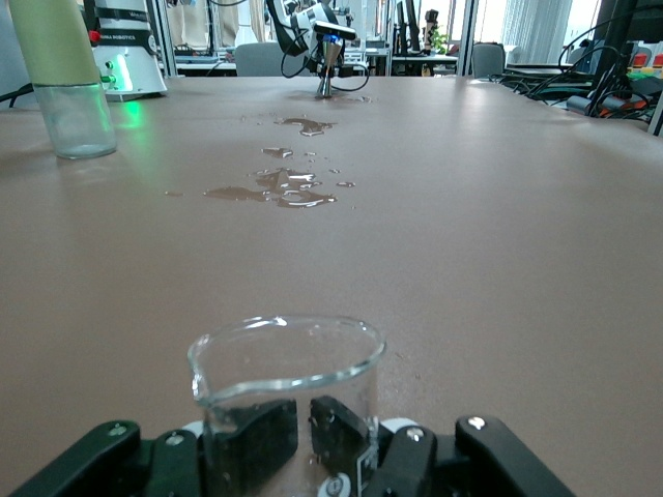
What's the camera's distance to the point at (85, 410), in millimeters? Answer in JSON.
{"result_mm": 162}
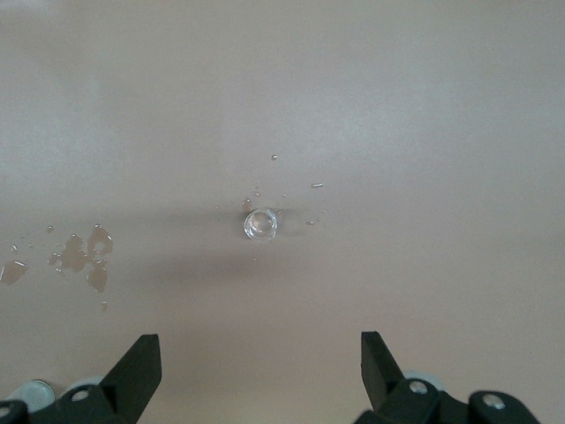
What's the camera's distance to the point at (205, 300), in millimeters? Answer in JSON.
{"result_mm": 626}
